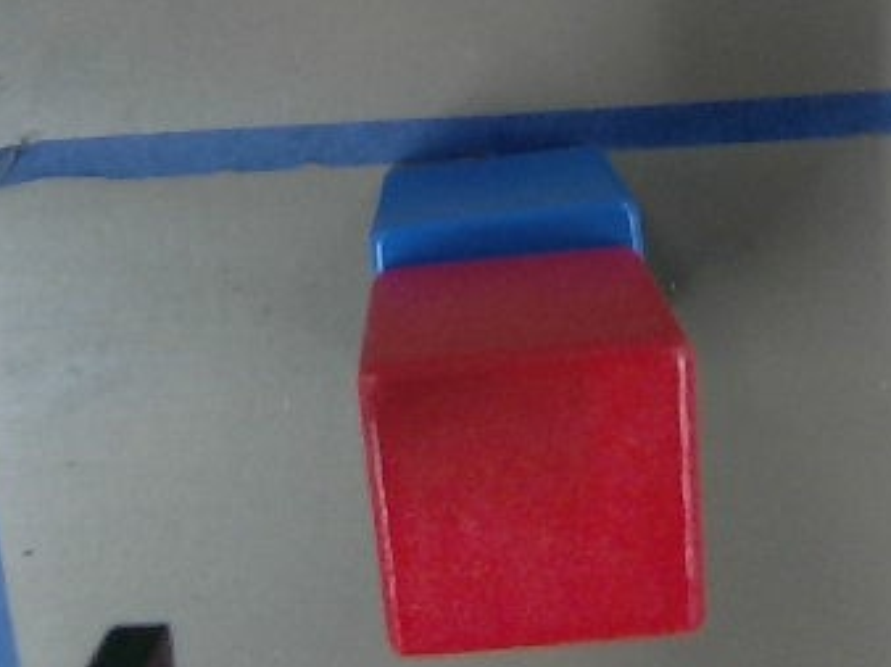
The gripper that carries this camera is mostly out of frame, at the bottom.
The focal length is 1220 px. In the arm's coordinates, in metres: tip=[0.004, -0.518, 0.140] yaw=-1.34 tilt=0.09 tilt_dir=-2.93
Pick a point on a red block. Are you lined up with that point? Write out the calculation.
Red block: pixel (528, 380)
Where the gripper would land: (529, 560)
Gap right in the picture ~ 0.000 m
Gap up in the picture ~ 0.029 m
Picture right, in the arm's axes = (cos(yaw), sin(yaw)) = (cos(-1.34), sin(-1.34)) = (0.229, -0.973)
Picture up, in the arm's axes = (-sin(yaw), cos(yaw)) = (0.973, 0.229)
Move = gap right * picture right + gap up * picture up = 0.000 * (0.229, -0.973) + 0.029 * (0.973, 0.229) = (0.028, 0.007) m
Goal = tip + move = (0.004, -0.518) + (0.028, 0.007) = (0.032, -0.511) m
Length of the move = sqrt(0.028**2 + 0.007**2) = 0.029 m
Lined up (within 0.02 m)? 0.029 >= 0.02, so no
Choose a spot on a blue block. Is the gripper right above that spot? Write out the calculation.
Blue block: pixel (552, 201)
Where the gripper would land: (529, 560)
Gap right in the picture ~ 0.008 m
Gap up in the picture ~ 0.045 m
Picture right, in the arm's axes = (cos(yaw), sin(yaw)) = (cos(-1.34), sin(-1.34)) = (0.229, -0.973)
Picture up, in the arm's axes = (-sin(yaw), cos(yaw)) = (0.973, 0.229)
Move = gap right * picture right + gap up * picture up = 0.008 * (0.229, -0.973) + 0.045 * (0.973, 0.229) = (0.046, 0.003) m
Goal = tip + move = (0.004, -0.518) + (0.046, 0.003) = (0.050, -0.515) m
Length of the move = sqrt(0.046**2 + 0.003**2) = 0.046 m
Lined up (within 0.02 m)? 0.046 >= 0.02, so no
